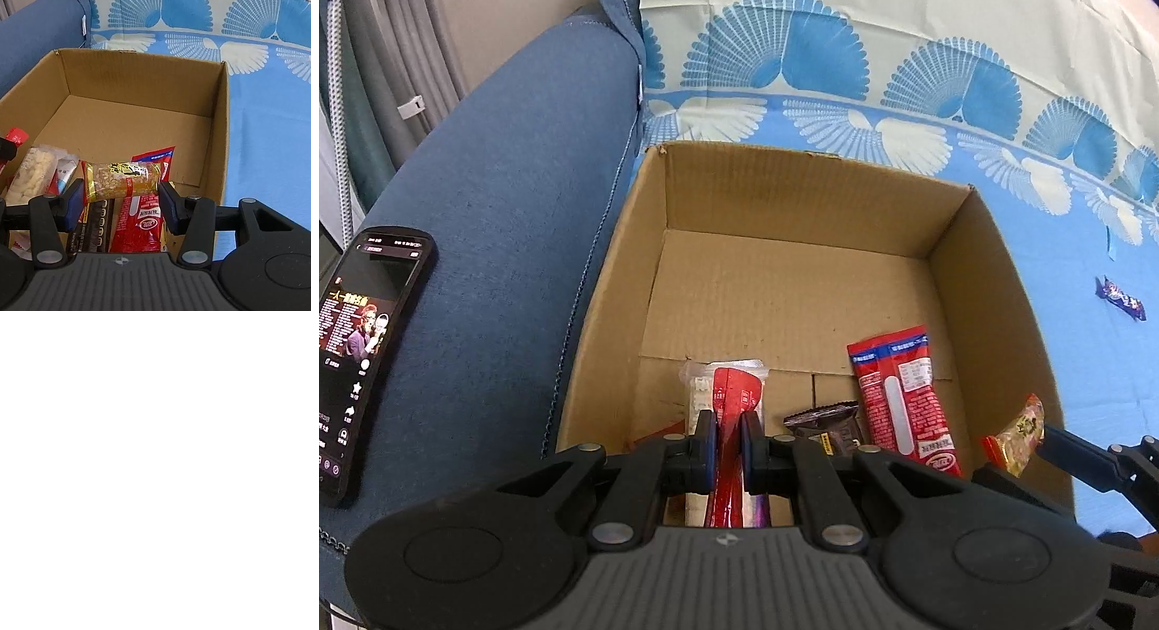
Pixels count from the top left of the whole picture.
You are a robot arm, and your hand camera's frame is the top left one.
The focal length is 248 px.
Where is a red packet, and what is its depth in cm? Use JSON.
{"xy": [141, 223], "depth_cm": 23.8}
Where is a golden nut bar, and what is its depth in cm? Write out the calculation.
Location: (122, 178)
Opposite edges: (122, 162), (124, 197)
Size in pixels = sqrt((124 - 122)**2 + (197 - 162)**2) = 35 px
True size ~ 2.1 cm
Depth = focal length * true size / size in pixels = 248 * 2.1 / 35 = 14.9 cm
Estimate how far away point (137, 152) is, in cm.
34.9
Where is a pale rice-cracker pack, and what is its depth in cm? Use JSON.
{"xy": [33, 174], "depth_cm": 27.9}
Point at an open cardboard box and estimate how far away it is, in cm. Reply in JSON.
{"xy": [145, 71], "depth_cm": 36.5}
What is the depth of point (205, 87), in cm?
34.4
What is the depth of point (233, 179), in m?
0.325
